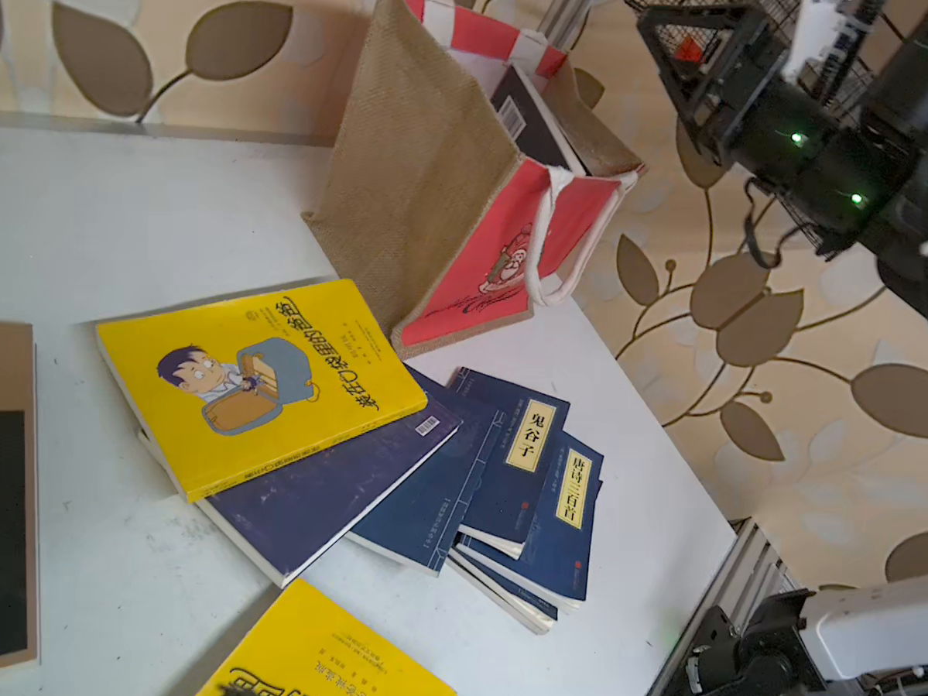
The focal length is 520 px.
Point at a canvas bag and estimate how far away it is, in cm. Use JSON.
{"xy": [440, 206], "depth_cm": 47.0}
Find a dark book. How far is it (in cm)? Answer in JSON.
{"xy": [409, 529], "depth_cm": 42.6}
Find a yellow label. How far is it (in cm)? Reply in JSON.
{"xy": [538, 419], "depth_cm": 55.0}
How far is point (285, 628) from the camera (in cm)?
35.1
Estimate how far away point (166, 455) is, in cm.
34.9
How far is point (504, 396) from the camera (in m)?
0.558
